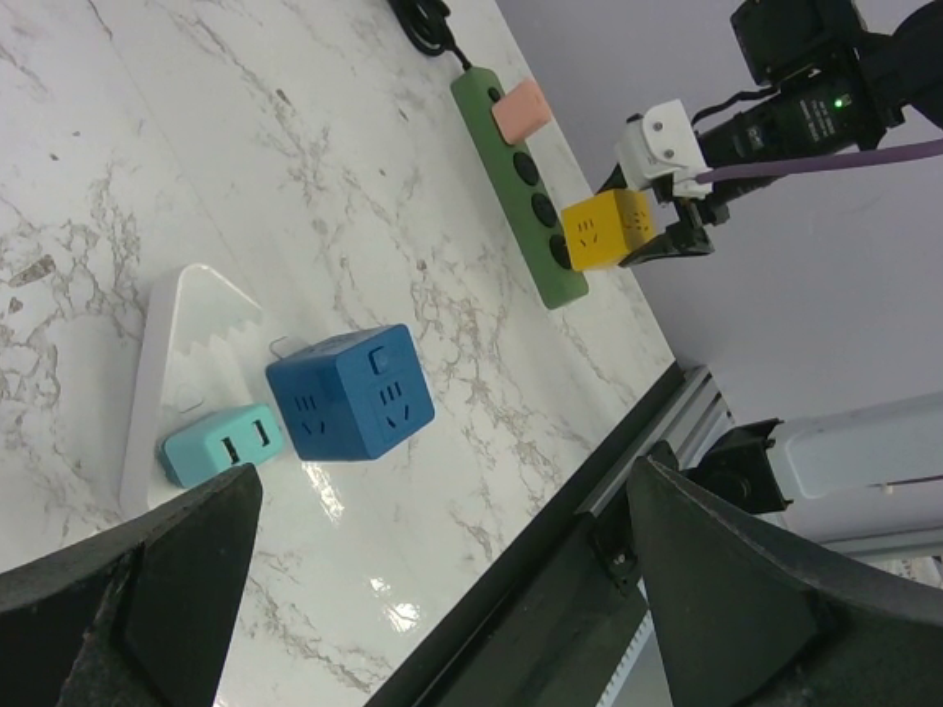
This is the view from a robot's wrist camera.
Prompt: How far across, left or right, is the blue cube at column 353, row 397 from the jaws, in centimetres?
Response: Approximately 4.6cm left.

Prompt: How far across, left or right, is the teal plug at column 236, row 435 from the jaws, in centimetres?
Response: Approximately 9.3cm left.

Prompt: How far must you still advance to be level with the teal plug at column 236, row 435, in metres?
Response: 0.089m.

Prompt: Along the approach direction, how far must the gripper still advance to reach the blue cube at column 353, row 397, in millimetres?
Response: About 126mm, forward only.

